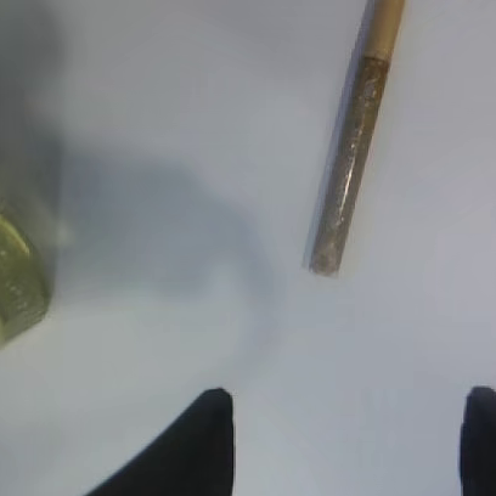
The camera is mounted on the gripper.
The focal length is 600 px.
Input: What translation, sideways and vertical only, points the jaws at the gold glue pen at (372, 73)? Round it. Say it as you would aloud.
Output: right one centimetre, up six centimetres
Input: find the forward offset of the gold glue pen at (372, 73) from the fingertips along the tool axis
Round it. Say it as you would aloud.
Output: eighteen centimetres
